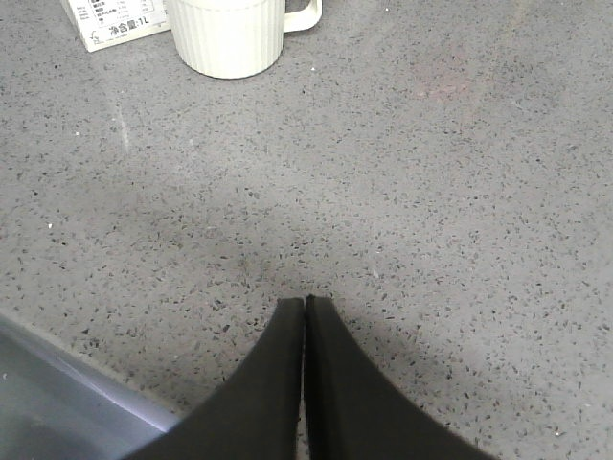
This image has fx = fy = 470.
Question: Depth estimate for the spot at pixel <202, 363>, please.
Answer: Roughly 21.1 centimetres

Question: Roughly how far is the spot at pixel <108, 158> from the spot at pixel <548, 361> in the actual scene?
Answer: Roughly 25.2 centimetres

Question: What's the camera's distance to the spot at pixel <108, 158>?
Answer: Roughly 27.0 centimetres

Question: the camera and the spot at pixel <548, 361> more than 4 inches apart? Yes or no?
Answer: Yes

